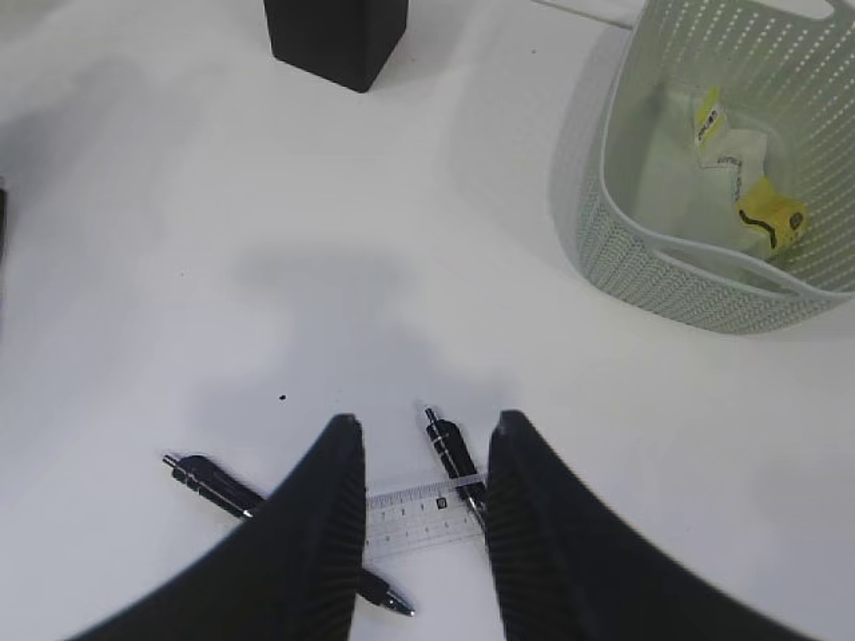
How should the TCP move, along its own three axes, to reach the black pen holder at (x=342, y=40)? Measure in cm.
Answer:
Travel 4.4 cm left, 4.7 cm up and 35.0 cm forward.
Where's the basket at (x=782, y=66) relative to the claw, left or right?
Answer:
Right.
how far is the basket off the gripper line vertically in the hand cam
Measure in cm.
Answer:
2.9 cm up relative to the gripper axis.
Forward distance along the gripper's axis, fingertips to the basket? Measure in cm.
Answer:
About 35.9 cm.
